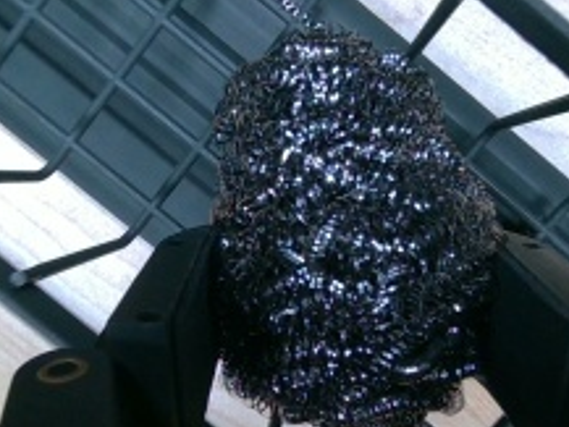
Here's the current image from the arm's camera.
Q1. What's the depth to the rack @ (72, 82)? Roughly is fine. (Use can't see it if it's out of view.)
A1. 17 cm

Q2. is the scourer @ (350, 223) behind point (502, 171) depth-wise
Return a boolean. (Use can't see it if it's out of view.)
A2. False

